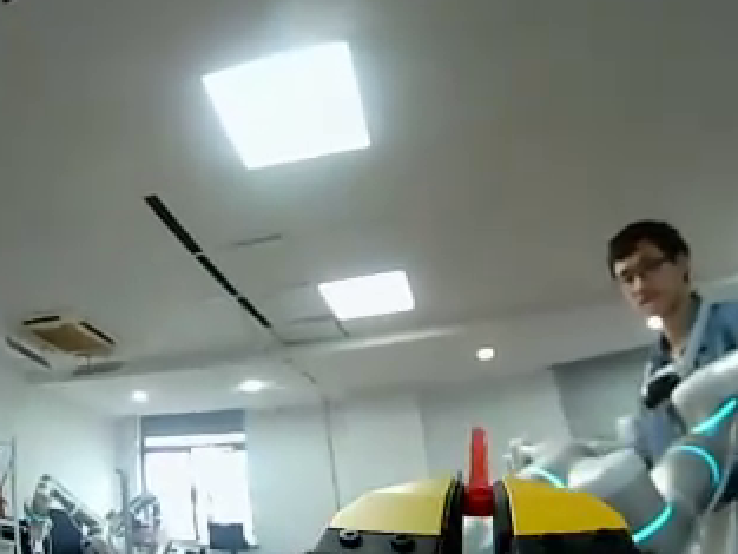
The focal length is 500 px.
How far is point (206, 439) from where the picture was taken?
5610 millimetres

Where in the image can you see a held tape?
(479, 463)

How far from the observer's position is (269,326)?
390.0 centimetres

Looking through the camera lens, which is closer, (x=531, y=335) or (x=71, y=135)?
(x=71, y=135)

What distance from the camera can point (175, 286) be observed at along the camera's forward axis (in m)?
3.177

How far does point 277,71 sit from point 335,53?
0.233m

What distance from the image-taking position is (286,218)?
8.750 feet

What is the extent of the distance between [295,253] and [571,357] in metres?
3.440

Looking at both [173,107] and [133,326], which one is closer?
[173,107]

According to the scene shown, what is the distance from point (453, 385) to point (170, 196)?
3794mm

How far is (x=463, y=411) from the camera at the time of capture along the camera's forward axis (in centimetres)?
513.2

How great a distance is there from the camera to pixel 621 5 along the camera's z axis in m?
1.551

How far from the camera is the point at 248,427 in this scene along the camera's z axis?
220.93 inches

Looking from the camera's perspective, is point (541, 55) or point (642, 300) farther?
point (541, 55)

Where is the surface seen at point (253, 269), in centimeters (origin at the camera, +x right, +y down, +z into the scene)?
(-73.5, -4.1, 310.5)

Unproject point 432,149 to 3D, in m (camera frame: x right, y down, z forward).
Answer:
(0.288, -0.600, 2.289)

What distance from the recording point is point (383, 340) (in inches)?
163.01

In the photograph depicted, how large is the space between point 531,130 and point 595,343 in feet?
11.564
